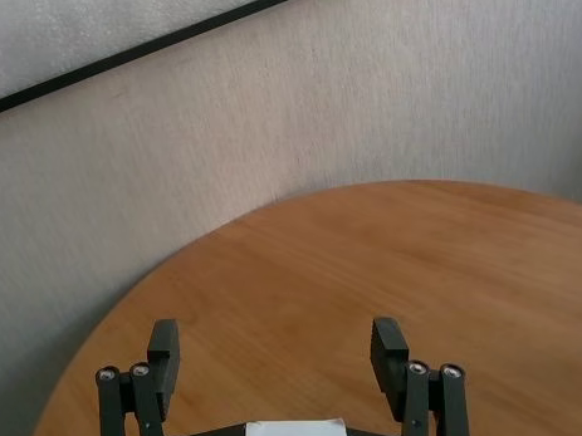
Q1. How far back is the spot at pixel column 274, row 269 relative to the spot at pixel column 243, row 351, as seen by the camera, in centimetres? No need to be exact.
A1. 8 centimetres

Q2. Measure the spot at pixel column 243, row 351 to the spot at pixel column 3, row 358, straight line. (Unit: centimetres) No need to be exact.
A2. 30 centimetres

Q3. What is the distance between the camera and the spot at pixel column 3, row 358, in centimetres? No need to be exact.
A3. 54 centimetres

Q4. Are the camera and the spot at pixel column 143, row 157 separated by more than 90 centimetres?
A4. no

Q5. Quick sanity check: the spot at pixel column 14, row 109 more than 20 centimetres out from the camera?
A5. yes

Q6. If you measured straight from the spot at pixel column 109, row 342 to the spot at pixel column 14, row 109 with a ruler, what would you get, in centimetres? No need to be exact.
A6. 25 centimetres

